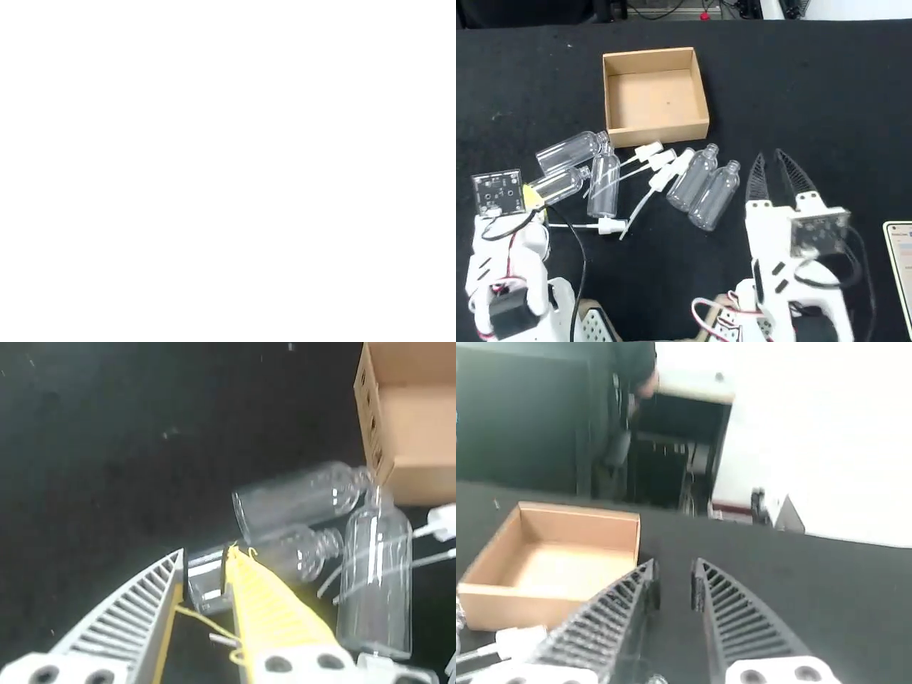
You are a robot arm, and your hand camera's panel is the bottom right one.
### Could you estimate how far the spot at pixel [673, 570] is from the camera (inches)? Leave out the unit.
17

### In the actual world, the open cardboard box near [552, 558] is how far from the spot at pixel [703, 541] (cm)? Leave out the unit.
20

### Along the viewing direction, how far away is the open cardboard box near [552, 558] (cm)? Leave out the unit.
42

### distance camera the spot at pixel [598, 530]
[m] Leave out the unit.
0.44

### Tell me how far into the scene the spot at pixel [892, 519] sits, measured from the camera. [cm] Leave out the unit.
149

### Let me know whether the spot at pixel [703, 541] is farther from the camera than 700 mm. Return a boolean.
false

